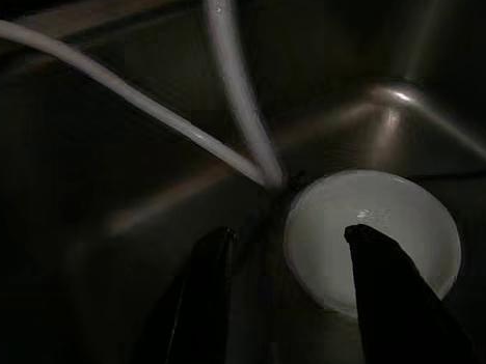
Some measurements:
Check whether the distance from the camera to pixel (122,37) exceeds 20cm. -> Yes.
If you measured from the camera, how much farther would pixel (418,17) be than pixel (407,261) in centimeters? -> Approx. 33.5cm.
How far back from the lens is the bowl at (424,228) in centimeters? -> Approx. 36.3cm.
